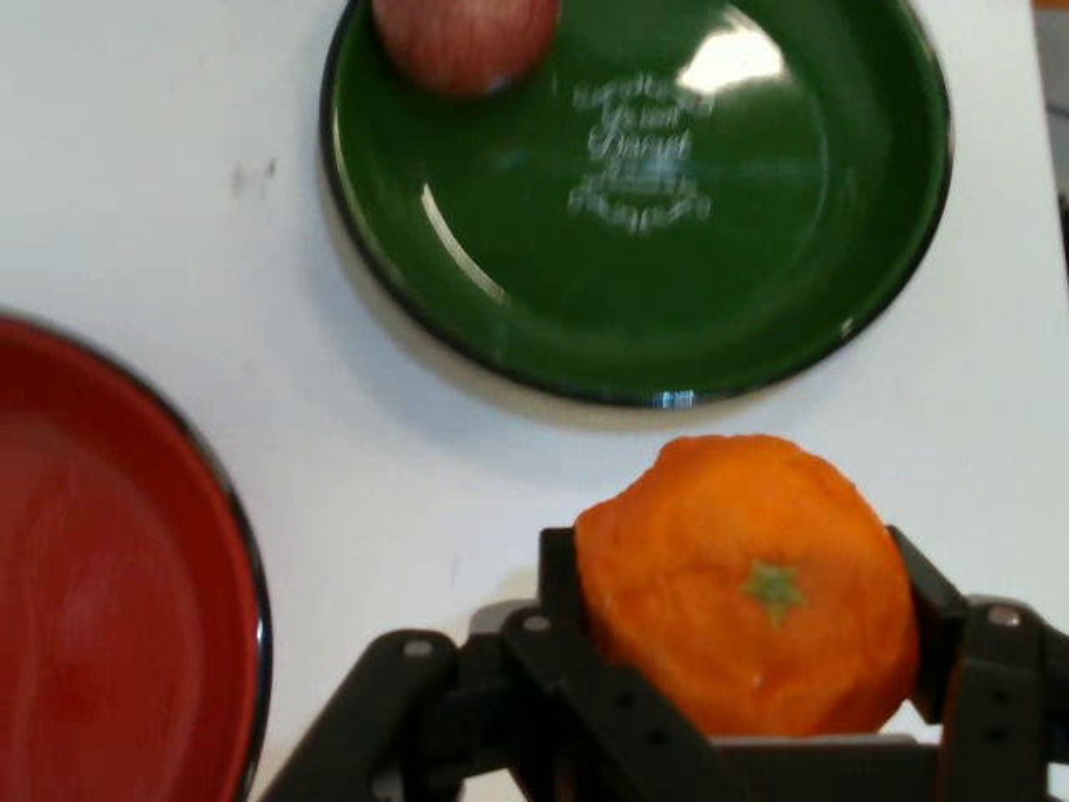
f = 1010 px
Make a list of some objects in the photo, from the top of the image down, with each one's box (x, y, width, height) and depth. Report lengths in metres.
- green plate: [321, 0, 631, 406], 0.386 m
- red apple: [372, 0, 189, 97], 0.350 m
- red plate: [0, 316, 271, 486], 0.338 m

